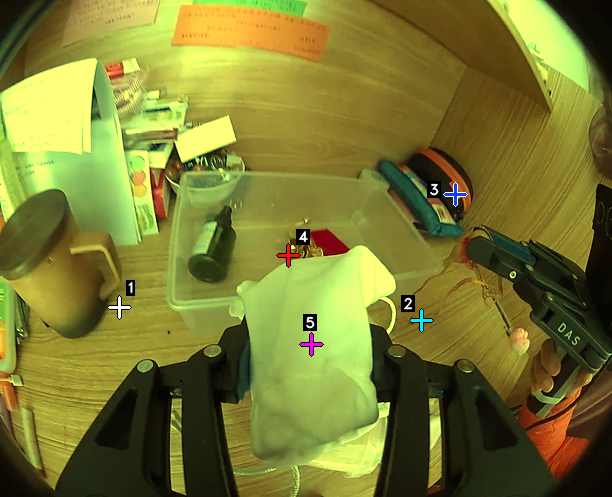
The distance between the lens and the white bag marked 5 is 7.3 cm.
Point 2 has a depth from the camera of 26.7 cm.
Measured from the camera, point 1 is 17.4 cm away.
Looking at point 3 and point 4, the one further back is point 3.
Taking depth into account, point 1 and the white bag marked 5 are 21.4 cm apart.
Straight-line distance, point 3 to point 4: 32.1 cm.
